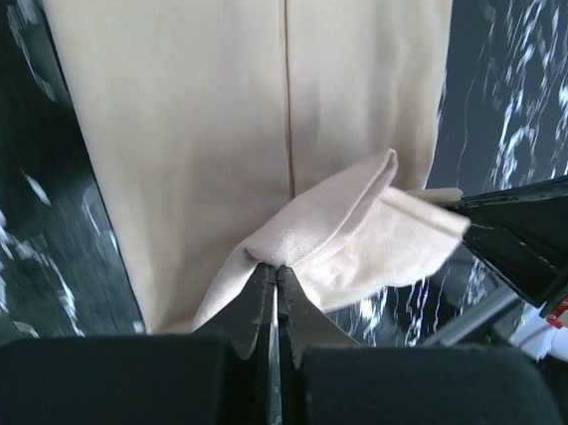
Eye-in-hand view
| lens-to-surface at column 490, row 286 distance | 48.1 centimetres. |
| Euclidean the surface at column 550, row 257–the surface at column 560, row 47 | 25.7 centimetres. |
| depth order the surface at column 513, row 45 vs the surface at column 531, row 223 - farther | The surface at column 513, row 45. |
